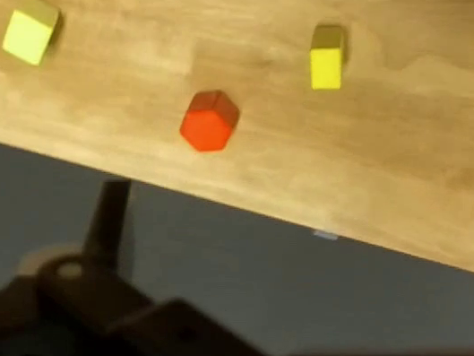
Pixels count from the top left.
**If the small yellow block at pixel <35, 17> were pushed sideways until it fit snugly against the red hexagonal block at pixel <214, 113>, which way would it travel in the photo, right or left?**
right

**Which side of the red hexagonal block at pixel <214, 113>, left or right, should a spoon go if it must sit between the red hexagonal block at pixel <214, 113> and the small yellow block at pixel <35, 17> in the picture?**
left

